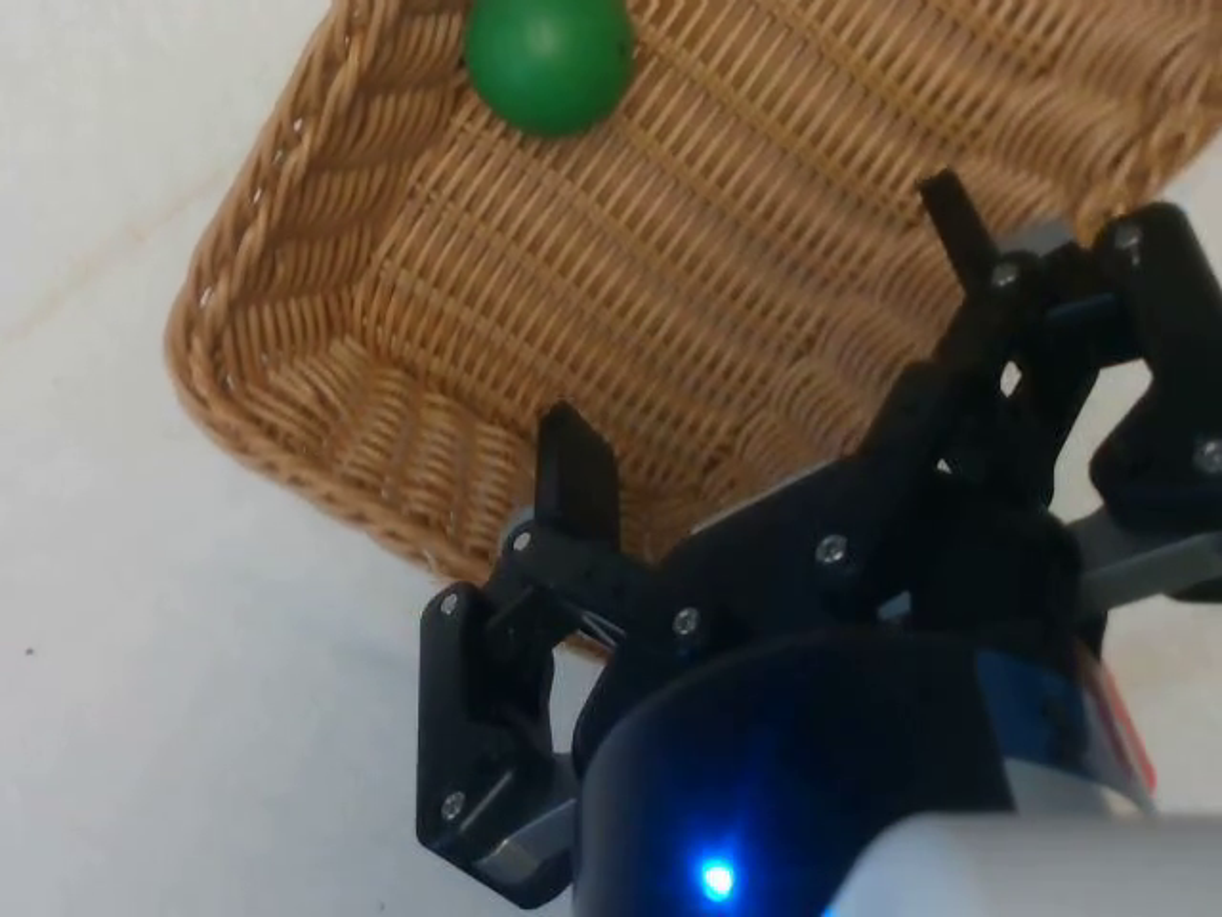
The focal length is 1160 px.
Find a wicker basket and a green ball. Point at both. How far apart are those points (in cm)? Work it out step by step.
Wicker basket: at (258, 373), depth ≈ 33.9 cm
Green ball: at (550, 58), depth ≈ 30.4 cm
Difference across the image ≈ 11.7 cm
Depth difference = 33.9 − 30.4 = 3.5 cm
Straight-line distance = √(difference across the image² + depth difference²) = √(11.7² + 3.5²) = 12.2 cm
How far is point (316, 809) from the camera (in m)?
0.492
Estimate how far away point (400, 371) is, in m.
0.373
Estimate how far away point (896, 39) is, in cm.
31.6
